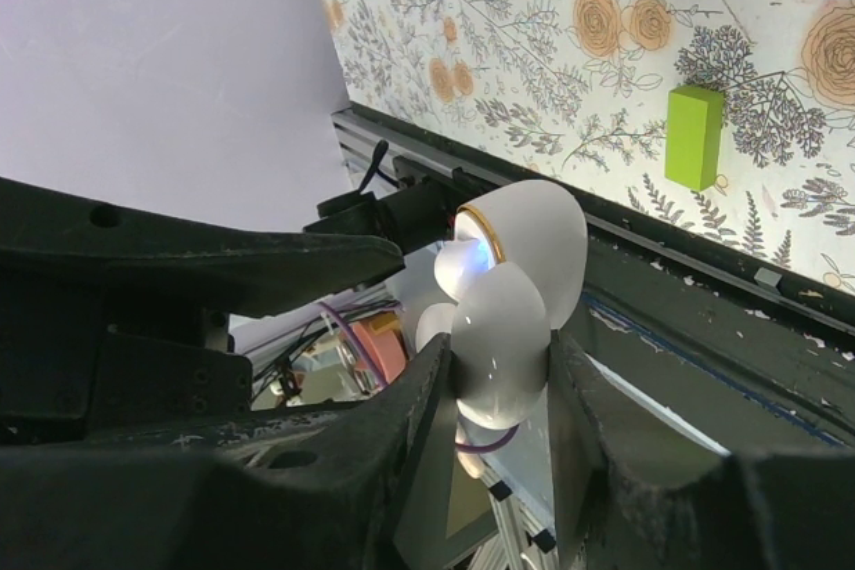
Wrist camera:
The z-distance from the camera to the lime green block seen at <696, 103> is 29cm.
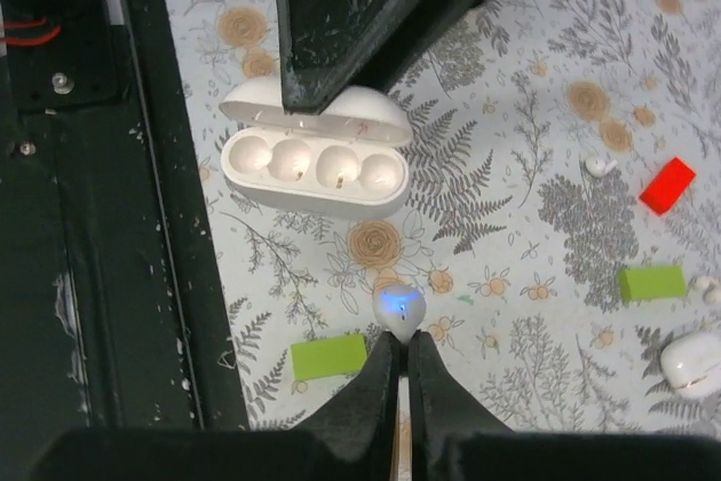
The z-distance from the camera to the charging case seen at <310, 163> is 17cm.
